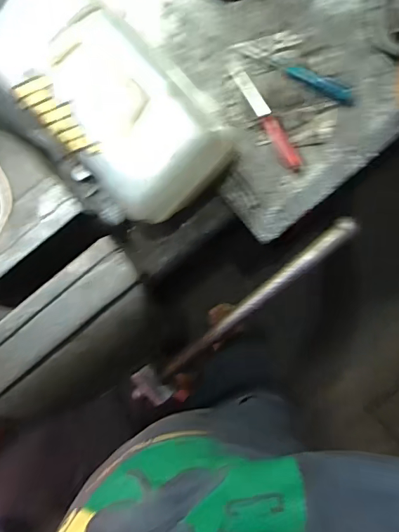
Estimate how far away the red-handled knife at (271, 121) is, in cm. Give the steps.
Edge pixels: (236, 70), (299, 171)
Physical size across the line of sight: about 17.6 cm
Size in pixels = sqrt((299 - 236)^2 + (171 - 70)^2) = 119 px
Focal length: about 410 px
Depth = focal length * physical size / size in pixels = 410 * 17.6 / 119 = 60.6 cm
